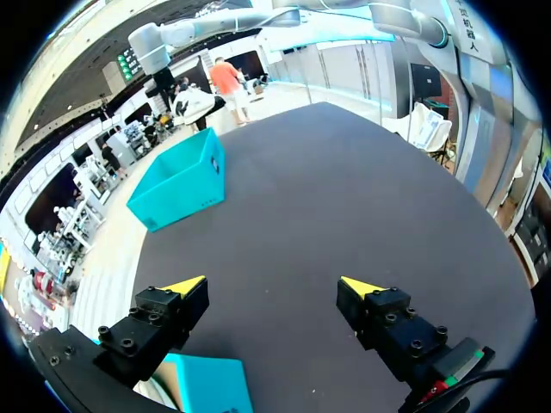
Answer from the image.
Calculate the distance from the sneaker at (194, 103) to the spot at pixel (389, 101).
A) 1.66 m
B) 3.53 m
B
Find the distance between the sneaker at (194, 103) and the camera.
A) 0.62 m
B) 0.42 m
B
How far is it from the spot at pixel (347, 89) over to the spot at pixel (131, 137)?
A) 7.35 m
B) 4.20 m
A
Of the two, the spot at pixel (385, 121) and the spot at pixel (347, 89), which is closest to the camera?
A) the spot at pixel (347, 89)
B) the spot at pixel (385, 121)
B
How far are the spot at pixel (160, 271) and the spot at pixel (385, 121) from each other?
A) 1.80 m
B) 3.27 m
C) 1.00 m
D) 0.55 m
A
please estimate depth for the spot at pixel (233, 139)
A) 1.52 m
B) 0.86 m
B
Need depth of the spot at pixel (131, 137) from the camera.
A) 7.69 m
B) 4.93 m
B
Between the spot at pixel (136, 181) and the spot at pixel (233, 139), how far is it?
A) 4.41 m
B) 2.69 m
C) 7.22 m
A
